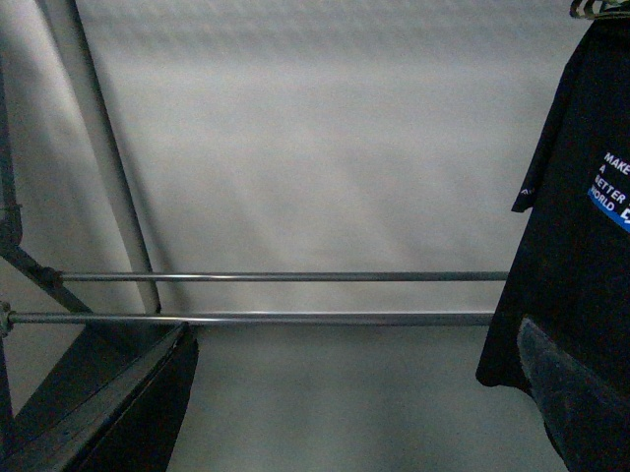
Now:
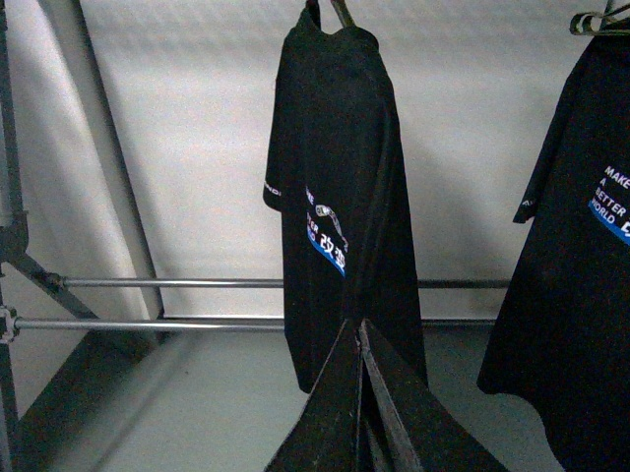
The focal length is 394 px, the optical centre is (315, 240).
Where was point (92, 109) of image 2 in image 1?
[86, 103]
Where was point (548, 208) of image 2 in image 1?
[547, 197]
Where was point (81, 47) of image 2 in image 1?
[74, 39]
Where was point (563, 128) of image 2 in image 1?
[562, 115]
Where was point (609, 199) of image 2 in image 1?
[609, 186]
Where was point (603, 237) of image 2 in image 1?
[603, 224]
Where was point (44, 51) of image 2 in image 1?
[37, 43]
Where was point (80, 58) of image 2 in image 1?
[73, 50]
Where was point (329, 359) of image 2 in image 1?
on the gripper
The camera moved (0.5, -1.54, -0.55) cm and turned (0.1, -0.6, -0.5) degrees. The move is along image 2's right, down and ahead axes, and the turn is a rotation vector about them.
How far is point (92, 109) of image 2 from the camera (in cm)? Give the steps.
Same point in image 1: (86, 103)
Lens distortion: small
Corrected for the turn = (86, 103) rotated by (-0.1, 0.6, 0.5) degrees = (93, 103)
Parallax in y = 103 - 109 = -6 px, too small to triangulate
Depth by eye ≈ 104.2 cm
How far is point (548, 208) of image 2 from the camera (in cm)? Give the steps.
Same point in image 1: (547, 197)
Lens distortion: small
Corrected for the turn = (547, 197) rotated by (-0.1, 0.6, 0.5) degrees = (553, 199)
Parallax in y = 199 - 208 = -9 px, too small to triangulate
Depth by eye ≈ 68.3 cm
